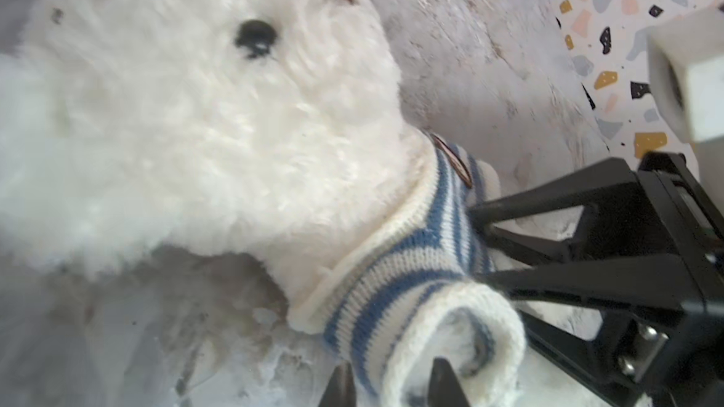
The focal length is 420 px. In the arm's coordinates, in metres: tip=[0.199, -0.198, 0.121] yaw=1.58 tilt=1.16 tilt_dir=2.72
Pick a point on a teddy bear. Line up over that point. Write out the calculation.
Teddy bear: pixel (188, 116)
Going straight down, the gripper lands at: (191, 400)
Gap right in the picture ~ -0.047 m
Gap up in the picture ~ 0.063 m
Picture right, in the arm's axes = (cos(yaw), sin(yaw)) = (cos(1.58), sin(1.58)) = (-0.009, 1.000)
Picture up, in the arm's axes = (-sin(yaw), cos(yaw)) = (-1.000, -0.009)
Move = gap right * picture right + gap up * picture up = -0.047 * (-0.009, 1.000) + 0.063 * (-1.000, -0.009) = (-0.063, -0.048) m
Goal = tip + move = (0.199, -0.198) + (-0.063, -0.048) = (0.136, -0.246) m
Distance to move = sqrt((-0.063)**2 + (-0.048)**2) = 0.079 m
Lined up before moving (within 0.02 m)? 0.079 >= 0.02, so no
